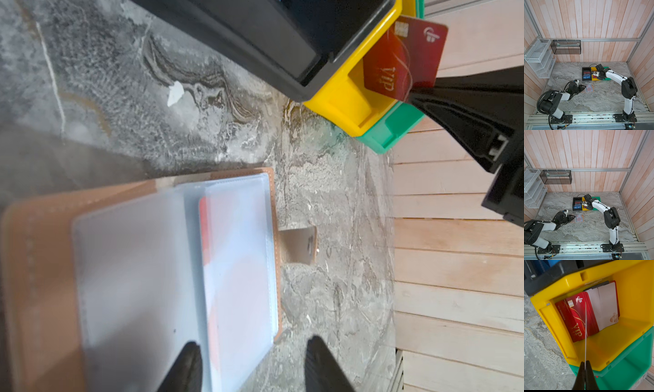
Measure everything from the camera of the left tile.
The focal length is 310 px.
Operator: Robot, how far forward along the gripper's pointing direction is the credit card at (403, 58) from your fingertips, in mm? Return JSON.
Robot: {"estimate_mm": 163}
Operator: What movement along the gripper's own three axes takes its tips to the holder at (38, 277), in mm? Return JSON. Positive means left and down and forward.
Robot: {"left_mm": 57, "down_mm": -29, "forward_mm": 3}
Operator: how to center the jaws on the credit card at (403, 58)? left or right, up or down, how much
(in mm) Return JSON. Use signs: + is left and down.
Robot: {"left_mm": -109, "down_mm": -64}
